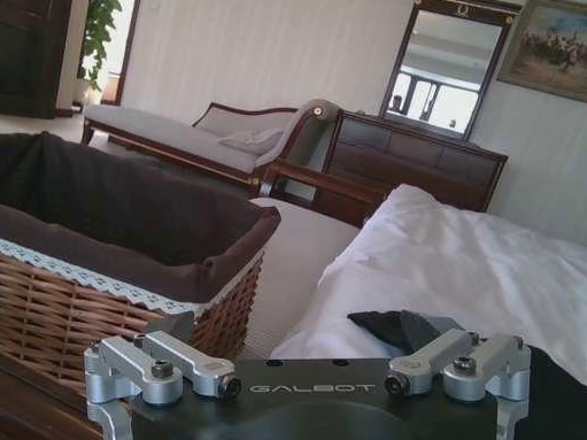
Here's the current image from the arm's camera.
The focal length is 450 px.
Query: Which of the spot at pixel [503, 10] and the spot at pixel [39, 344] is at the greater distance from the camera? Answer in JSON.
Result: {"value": "spot at pixel [503, 10]"}
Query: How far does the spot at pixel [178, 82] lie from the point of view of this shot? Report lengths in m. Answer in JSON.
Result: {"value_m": 3.97}
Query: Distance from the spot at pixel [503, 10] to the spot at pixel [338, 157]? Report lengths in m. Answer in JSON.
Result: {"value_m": 1.55}
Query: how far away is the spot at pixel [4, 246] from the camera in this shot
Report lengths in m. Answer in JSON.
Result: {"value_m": 0.39}
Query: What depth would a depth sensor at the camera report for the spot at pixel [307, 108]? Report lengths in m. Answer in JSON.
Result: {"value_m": 3.02}
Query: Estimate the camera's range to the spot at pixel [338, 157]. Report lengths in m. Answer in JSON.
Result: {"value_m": 3.28}
